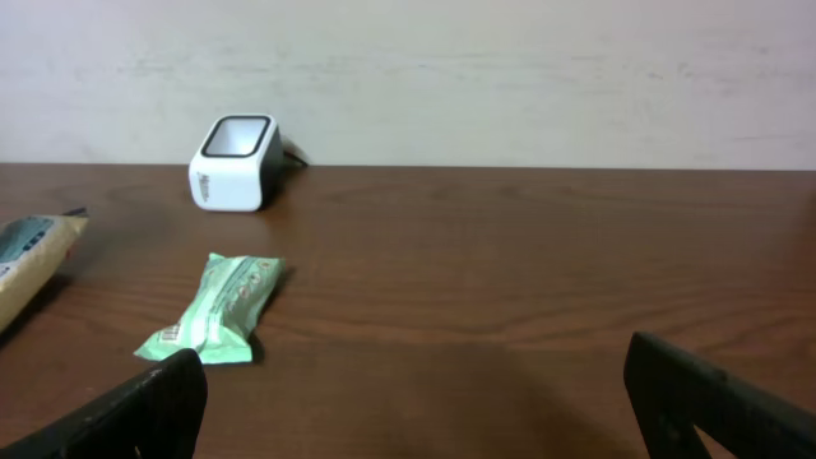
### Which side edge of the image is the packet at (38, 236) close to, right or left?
left

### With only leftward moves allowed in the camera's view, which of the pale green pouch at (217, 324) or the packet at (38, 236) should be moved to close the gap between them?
the pale green pouch

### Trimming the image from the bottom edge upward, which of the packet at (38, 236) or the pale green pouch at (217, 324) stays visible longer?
the packet

